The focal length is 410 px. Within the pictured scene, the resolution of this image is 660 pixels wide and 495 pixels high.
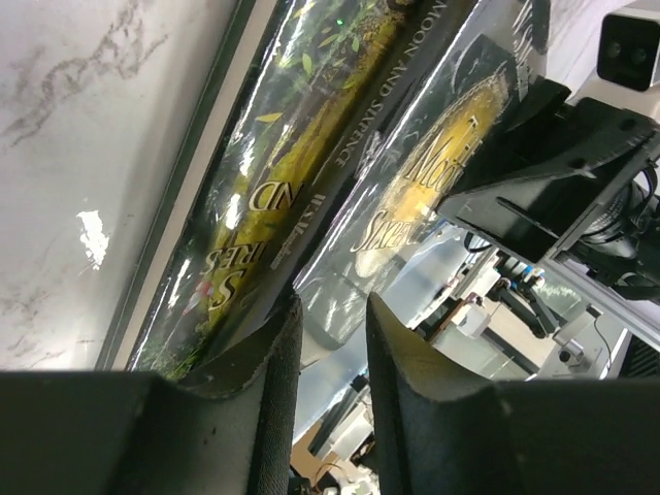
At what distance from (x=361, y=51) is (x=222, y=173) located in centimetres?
5.3

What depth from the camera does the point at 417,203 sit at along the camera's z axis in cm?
19.3

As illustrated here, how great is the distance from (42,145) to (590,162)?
23.9cm

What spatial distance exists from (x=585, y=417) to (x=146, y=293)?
0.117m

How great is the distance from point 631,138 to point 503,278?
136.2 centimetres

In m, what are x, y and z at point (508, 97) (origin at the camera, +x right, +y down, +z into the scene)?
(0.086, -0.075, 0.199)

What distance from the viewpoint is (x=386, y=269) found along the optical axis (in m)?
0.222

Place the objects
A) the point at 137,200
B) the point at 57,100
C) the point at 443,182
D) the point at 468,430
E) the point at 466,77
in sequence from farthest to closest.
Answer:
the point at 443,182
the point at 466,77
the point at 137,200
the point at 57,100
the point at 468,430

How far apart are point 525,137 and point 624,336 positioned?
3.194ft

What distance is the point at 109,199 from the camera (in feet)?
0.328

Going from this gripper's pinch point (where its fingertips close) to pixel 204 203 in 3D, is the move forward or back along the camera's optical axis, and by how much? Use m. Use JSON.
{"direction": "back", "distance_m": 0.041}

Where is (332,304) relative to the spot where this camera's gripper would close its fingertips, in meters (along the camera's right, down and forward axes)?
(0.000, 0.006, 0.033)

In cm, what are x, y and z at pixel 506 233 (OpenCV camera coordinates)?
(10.5, -0.9, 24.8)

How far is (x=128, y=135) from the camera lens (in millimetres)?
93

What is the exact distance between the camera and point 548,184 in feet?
0.765

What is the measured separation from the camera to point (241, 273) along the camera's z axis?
0.146 m

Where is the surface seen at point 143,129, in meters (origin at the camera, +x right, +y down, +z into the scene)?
(-0.045, -0.028, 0.095)

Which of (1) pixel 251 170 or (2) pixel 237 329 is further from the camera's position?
(2) pixel 237 329

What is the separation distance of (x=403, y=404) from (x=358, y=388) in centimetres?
75.1

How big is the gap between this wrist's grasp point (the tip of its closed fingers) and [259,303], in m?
0.027

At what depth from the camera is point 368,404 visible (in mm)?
1020

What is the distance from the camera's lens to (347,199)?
0.450 feet

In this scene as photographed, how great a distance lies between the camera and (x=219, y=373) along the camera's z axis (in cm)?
7.7

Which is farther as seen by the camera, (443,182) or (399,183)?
(443,182)

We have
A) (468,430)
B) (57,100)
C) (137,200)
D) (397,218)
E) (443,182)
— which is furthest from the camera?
(443,182)

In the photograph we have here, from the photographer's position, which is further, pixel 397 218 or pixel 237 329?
pixel 397 218

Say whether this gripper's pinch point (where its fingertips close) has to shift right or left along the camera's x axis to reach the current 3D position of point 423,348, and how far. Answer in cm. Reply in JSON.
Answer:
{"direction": "right", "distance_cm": 2.2}
